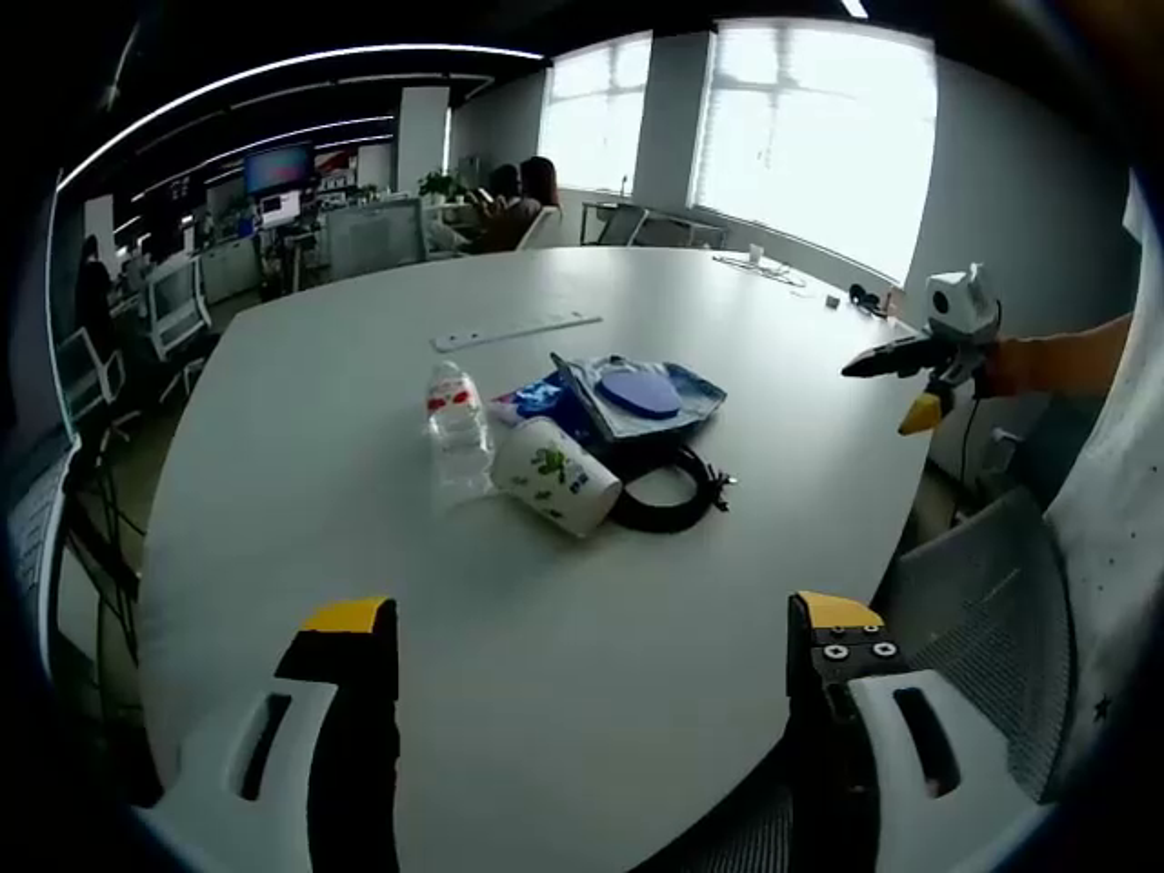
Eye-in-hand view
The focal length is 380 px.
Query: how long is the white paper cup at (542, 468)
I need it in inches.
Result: Probably 3.6 inches.
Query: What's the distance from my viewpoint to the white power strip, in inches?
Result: Around 25.5 inches.
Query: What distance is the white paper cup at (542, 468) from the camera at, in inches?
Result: 10.7 inches.
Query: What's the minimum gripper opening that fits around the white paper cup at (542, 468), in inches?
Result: Approximately 2.2 inches.
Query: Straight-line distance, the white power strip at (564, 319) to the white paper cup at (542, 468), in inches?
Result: Roughly 17.3 inches.
